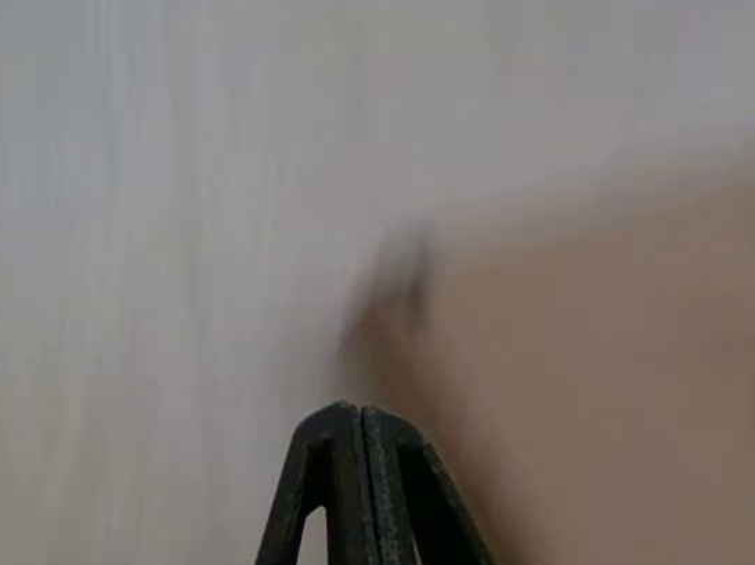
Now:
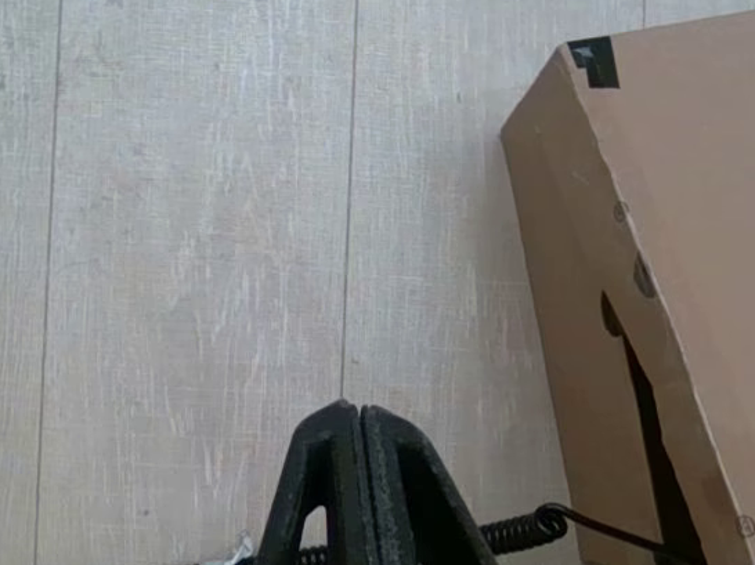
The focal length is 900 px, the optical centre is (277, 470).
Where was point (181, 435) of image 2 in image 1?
out of view
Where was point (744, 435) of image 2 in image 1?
out of view
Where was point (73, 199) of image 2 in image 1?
out of view
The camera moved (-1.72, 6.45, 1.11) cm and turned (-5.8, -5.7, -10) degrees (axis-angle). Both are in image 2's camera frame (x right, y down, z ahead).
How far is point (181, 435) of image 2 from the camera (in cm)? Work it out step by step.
Match in image 1: out of view, so can't triangulate
Depth ≈ 63.2 cm
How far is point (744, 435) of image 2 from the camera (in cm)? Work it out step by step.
Match in image 1: out of view, so can't triangulate
Depth ≈ 43.4 cm
